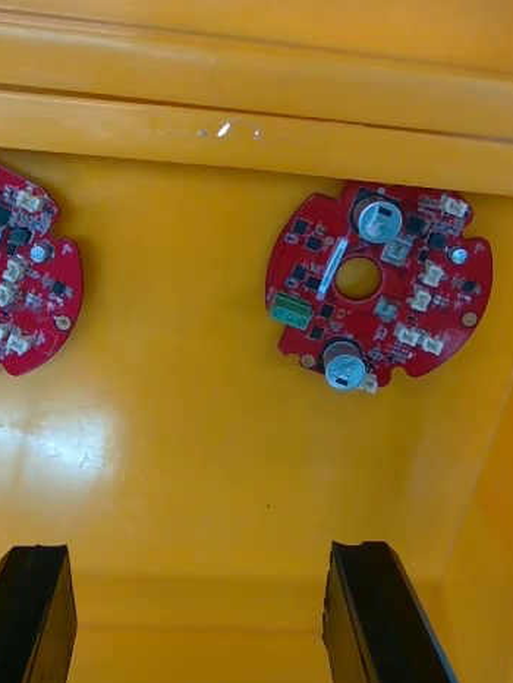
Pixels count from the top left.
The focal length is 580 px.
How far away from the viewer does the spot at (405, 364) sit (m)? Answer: 0.257 m
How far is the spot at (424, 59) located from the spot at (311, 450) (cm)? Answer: 17.9 cm
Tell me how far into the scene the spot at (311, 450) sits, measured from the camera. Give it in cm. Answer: 28.8 cm
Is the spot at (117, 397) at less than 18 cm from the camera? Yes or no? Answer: no
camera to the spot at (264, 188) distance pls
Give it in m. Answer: 0.227 m
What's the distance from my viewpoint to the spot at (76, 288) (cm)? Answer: 21.9 cm
